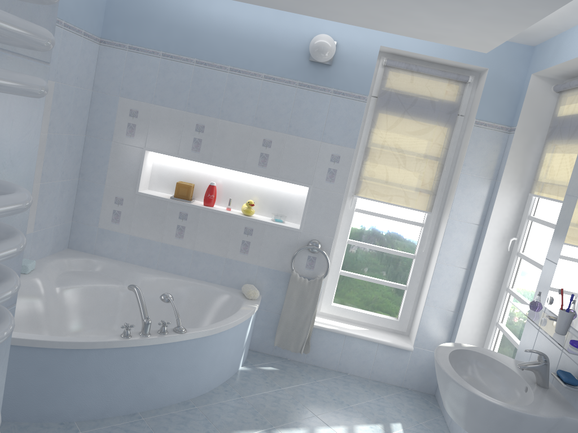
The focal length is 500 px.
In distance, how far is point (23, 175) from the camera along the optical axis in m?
0.65

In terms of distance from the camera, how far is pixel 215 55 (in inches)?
141

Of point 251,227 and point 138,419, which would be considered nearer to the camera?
point 138,419

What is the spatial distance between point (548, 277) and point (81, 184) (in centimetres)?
319

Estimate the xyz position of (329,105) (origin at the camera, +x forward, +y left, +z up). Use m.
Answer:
(3.56, -0.29, 0.79)

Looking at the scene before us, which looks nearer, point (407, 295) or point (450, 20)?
point (450, 20)

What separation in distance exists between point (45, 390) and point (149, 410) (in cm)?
58

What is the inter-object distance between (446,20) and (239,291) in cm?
229

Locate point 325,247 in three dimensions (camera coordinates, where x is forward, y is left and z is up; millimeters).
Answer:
(3700, -273, -232)

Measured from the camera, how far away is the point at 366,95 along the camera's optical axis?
11.6ft

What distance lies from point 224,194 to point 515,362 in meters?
2.36

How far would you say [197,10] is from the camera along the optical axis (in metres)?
3.55

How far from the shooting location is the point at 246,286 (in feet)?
12.1

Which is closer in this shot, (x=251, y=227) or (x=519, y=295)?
(x=519, y=295)

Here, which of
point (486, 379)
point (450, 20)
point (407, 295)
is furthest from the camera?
point (407, 295)

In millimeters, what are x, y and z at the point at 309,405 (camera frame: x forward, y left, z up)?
(3235, -133, -1224)

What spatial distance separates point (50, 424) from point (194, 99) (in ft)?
7.42

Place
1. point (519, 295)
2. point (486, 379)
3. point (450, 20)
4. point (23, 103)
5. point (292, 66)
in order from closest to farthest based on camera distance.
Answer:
1. point (23, 103)
2. point (486, 379)
3. point (450, 20)
4. point (519, 295)
5. point (292, 66)

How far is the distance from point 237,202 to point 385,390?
1794mm

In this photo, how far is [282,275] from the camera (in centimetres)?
376

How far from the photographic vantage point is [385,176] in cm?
376

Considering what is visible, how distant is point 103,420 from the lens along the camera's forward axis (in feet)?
8.62

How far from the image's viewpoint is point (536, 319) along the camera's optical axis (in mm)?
2190
